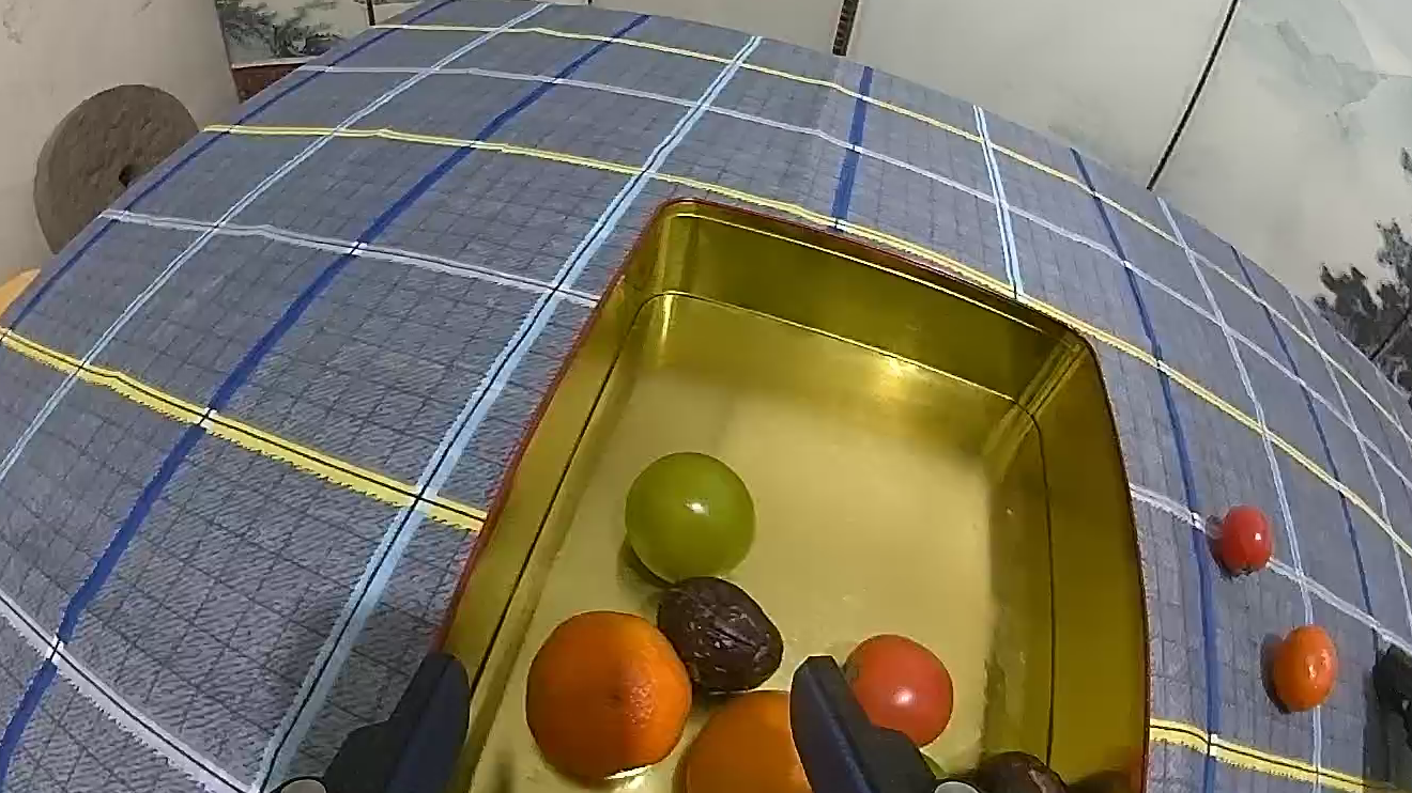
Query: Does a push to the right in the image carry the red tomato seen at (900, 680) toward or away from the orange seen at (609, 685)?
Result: Away from
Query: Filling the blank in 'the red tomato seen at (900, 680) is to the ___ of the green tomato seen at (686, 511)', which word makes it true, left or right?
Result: Right
